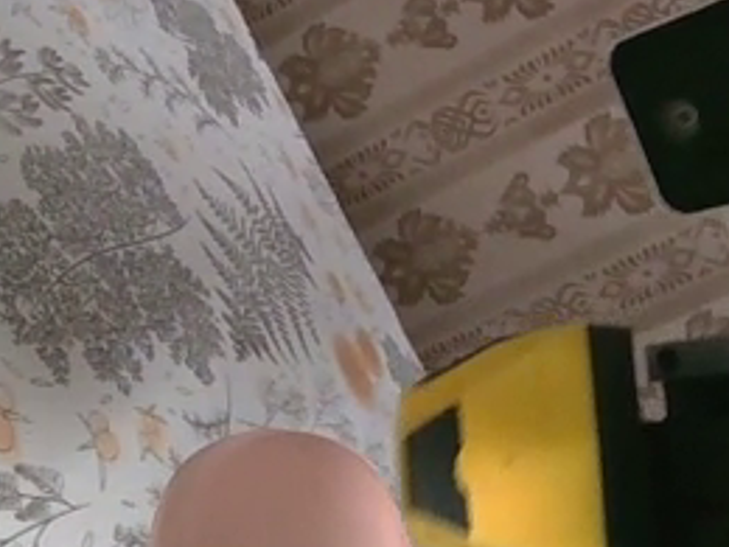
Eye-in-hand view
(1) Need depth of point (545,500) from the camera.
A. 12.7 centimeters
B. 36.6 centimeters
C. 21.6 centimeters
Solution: C.
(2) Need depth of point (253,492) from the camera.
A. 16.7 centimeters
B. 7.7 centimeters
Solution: B.
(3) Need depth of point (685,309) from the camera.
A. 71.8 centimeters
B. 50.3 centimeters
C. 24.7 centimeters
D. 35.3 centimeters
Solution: A.
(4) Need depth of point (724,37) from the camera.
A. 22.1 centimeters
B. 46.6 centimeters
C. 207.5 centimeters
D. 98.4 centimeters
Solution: A.
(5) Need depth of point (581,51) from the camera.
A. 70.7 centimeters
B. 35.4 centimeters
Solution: A.
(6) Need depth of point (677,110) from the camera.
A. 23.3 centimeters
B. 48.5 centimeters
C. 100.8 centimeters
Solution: A.
